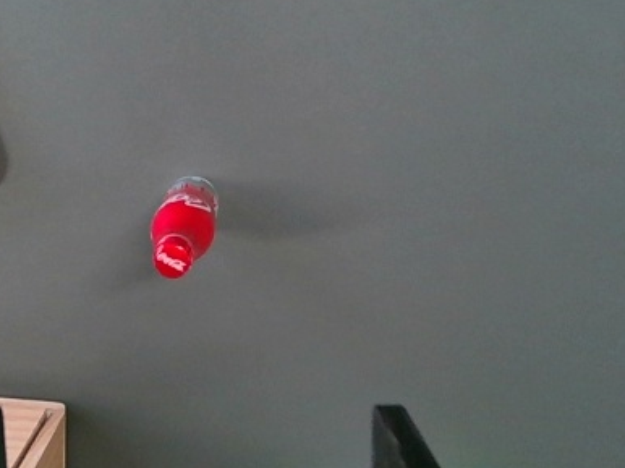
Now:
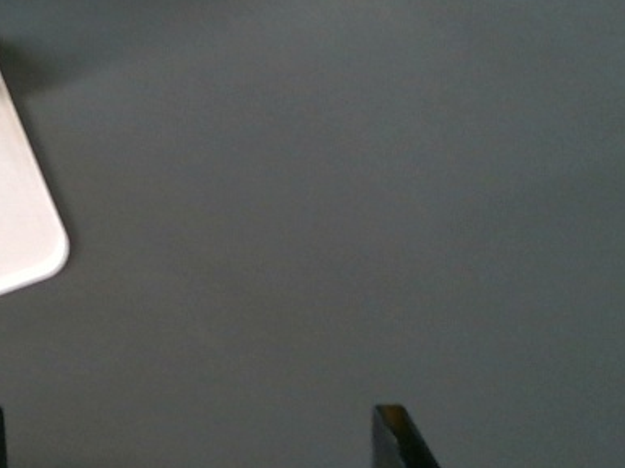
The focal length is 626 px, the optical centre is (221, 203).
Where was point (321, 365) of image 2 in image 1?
[246, 298]
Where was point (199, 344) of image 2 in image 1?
[125, 269]
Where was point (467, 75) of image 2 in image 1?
[407, 5]
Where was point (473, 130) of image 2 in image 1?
[412, 64]
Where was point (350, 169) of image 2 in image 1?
[281, 99]
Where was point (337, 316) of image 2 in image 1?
[264, 250]
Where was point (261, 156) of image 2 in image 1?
[190, 82]
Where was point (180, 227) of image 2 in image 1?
[107, 150]
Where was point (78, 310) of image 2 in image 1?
[7, 228]
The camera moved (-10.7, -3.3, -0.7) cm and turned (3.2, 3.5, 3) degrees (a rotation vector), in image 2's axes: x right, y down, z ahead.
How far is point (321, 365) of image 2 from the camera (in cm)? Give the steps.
Match in image 1: (246, 298)
Lens distortion: small
With the camera's turn undone = (246, 298) rotated by (-3.2, -3.5, -3) degrees = (214, 334)
Parallax in x = 214 - 321 = -107 px
Pixels from centre = 214 - 221 = -7 px
Depth = (focal length × move right - pixels from centre × move ahead) / parallax = (626 × (-10.7) - (-7) × (-0.7)) / (-107) = (-6698.2 - 4.9) / (-107) = -6703.1 / (-107) = 62.6 cm
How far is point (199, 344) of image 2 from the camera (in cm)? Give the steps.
Match in image 1: (125, 269)
Lens distortion: small
With the camera's turn undone = (125, 269) rotated by (-3.2, -3.5, -3) degrees = (89, 312)
Parallax in x = 89 - 199 = -110 px
Pixels from centre = 89 - 221 = -132 px
Depth = (focal length × move right - pixels from centre × move ahead) / parallax = (626 × (-10.7) - (-132) × (-0.7)) / (-110) = (-6698.2 - 92.4) / (-110) = -6790.6 / (-110) = 61.7 cm
